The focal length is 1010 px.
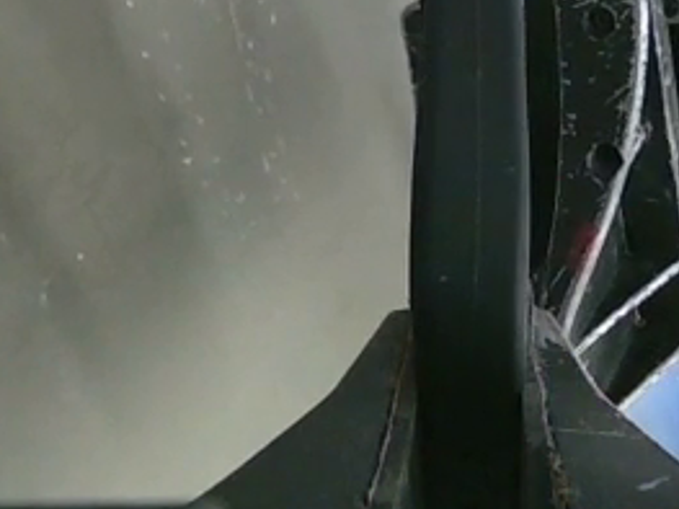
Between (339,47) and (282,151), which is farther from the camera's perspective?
(339,47)

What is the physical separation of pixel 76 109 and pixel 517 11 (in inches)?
8.01

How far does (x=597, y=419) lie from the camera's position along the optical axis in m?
0.098

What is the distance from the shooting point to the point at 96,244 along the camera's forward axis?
11.72 inches

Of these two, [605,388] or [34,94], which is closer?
[605,388]

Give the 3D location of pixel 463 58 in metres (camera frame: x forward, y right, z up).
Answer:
(0.111, 0.014, 0.022)

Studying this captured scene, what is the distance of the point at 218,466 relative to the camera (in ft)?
1.107

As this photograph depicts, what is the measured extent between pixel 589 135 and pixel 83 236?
0.145m

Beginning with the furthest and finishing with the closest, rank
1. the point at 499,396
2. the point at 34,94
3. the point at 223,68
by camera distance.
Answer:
the point at 223,68 → the point at 34,94 → the point at 499,396

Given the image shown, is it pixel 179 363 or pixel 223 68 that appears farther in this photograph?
pixel 223 68

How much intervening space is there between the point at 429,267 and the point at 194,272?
9.12 inches

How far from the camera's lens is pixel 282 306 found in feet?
1.217

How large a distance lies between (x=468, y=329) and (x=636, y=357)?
16.4 cm

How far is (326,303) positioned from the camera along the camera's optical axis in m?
0.396

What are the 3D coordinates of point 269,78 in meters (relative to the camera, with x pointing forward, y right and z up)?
(0.372, -0.025, 0.064)

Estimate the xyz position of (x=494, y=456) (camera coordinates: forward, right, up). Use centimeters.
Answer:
(11.2, 1.7, -2.2)

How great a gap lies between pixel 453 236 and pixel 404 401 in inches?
0.71

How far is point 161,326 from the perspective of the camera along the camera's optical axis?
0.318 metres

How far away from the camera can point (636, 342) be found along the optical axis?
10.13 inches

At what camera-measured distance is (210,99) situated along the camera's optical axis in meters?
0.342

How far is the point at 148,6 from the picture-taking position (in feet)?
1.050

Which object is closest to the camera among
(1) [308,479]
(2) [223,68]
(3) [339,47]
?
(1) [308,479]

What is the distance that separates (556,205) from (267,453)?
155 millimetres
